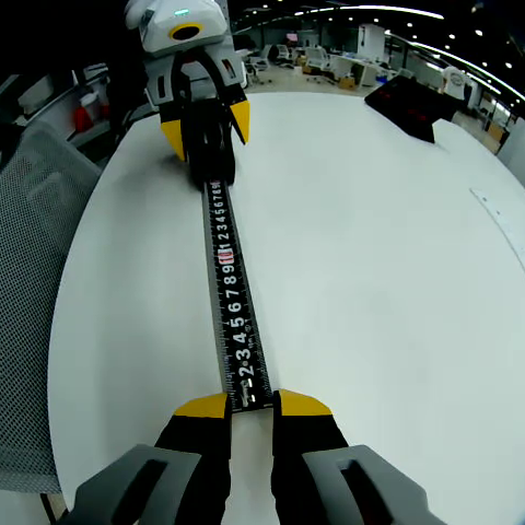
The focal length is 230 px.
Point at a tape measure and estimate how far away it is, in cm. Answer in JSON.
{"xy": [242, 360], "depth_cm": 12.4}
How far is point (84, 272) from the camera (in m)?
0.172
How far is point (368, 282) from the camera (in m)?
0.152
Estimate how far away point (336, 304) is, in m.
0.146
